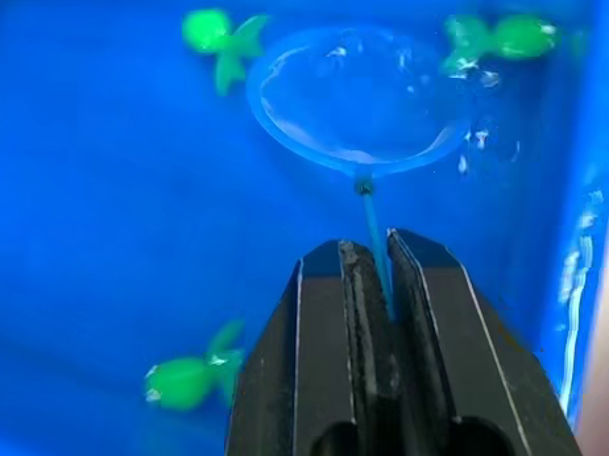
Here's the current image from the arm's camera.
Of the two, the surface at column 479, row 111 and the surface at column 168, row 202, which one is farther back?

Of the surface at column 479, row 111 and the surface at column 168, row 202, the one with the larger depth is the surface at column 168, row 202.

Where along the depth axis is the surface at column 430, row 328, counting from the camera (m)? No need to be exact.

Measured from the camera, the surface at column 430, row 328 is 0.06 meters away.

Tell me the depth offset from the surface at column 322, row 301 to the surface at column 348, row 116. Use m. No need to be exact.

Relative to the surface at column 322, row 301, the surface at column 348, row 116 is further back by 0.10 meters.

